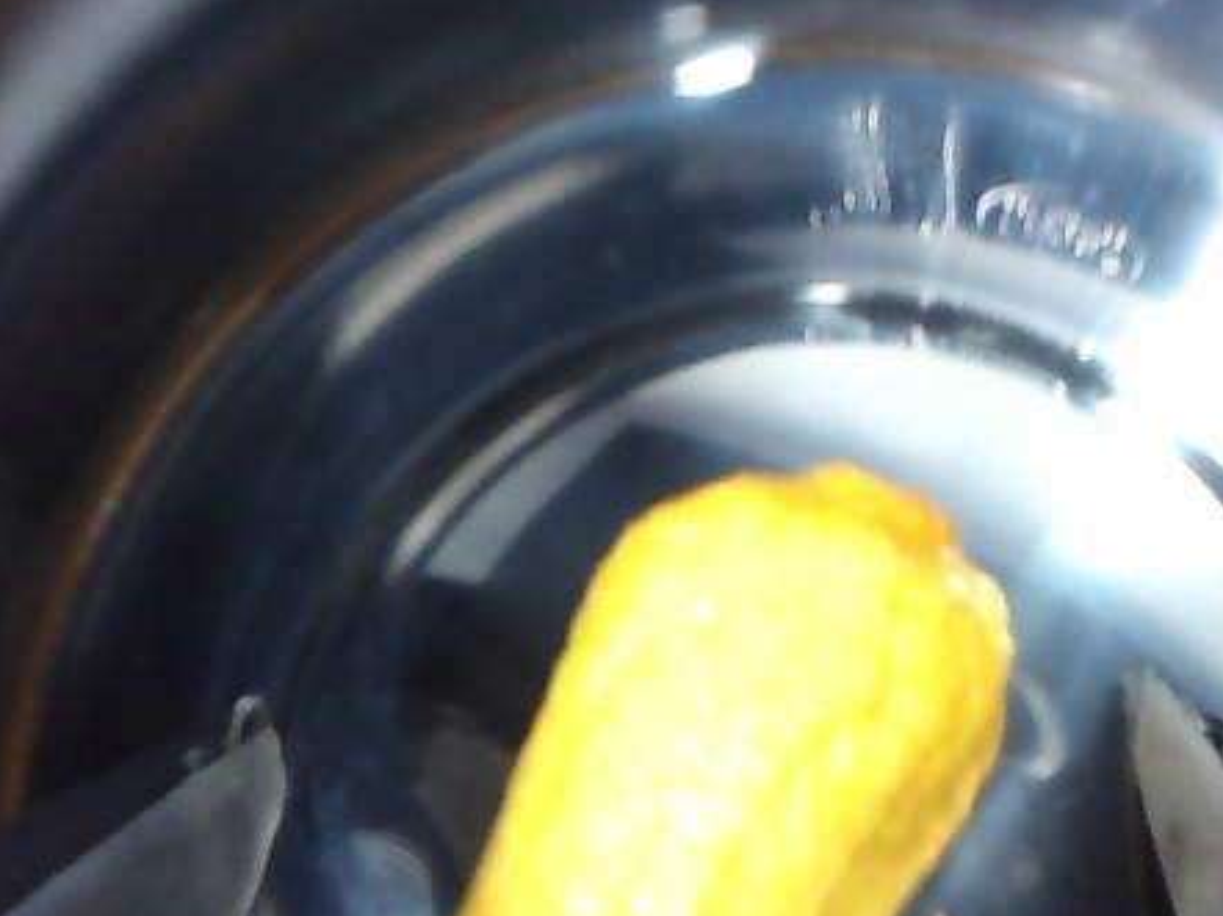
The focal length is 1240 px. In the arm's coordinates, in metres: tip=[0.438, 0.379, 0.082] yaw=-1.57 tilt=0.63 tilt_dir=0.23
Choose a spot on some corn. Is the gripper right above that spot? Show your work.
Corn: pixel (729, 779)
Going straight down, the gripper lands at: (718, 737)
Offset right in the picture ≈ 0.006 m
Offset up in the picture ≈ -0.005 m
Picture right, in the arm's axes = (cos(yaw), sin(yaw)) = (cos(-1.57), sin(-1.57)) = (0.001, -1.000)
Picture up, in the arm's axes = (-sin(yaw), cos(yaw)) = (1.000, 0.001)
Move = offset right × picture right + offset up × picture up = 0.006 × (0.001, -1.000) + (-0.005) × (1.000, 0.001) = (-0.005, -0.006) m
New position = tip + move = (0.438, 0.379) + (-0.005, -0.006) = (0.433, 0.373) m
Length of the move = √((-0.005)² + (-0.006)²) = 0.008 m
Lined up (within 0.02 m)? 0.008 < 0.02, so yes
